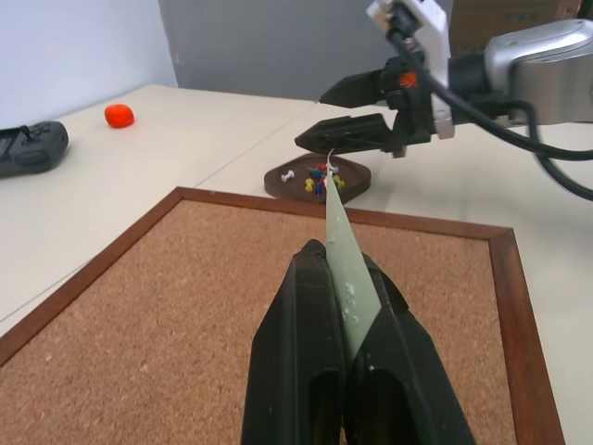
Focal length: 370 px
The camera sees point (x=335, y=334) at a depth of 0.062 meters.
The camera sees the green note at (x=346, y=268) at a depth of 0.076 meters.
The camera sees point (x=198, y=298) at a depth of 0.231 meters.
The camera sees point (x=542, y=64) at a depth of 0.224 meters.
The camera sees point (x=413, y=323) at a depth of 0.067 meters.
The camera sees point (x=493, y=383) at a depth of 0.172 meters.
